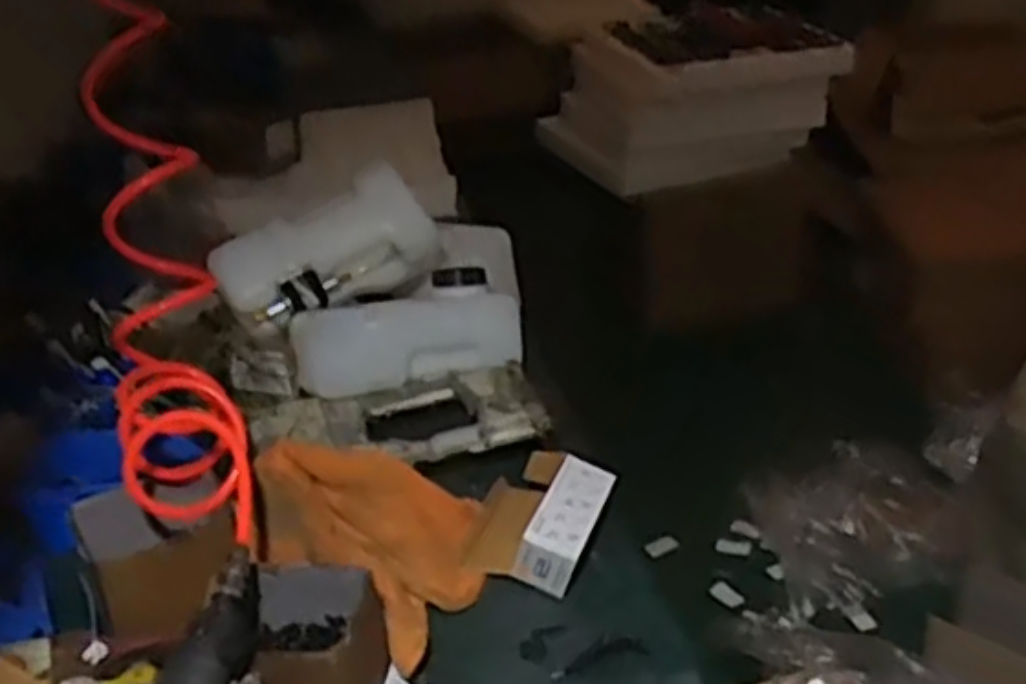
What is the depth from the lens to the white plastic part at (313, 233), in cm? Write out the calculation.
Edge pixels: (230, 307), (421, 205)
Real span across the view ≈ 26.5 cm
Span in the image = √((421 - 230)² + (307 - 205)²) = 217 px
Focal length ≈ 1080 px
Distance = focal length × real span / span in the image = 1080 × 26.5 / 217 = 131.9 cm
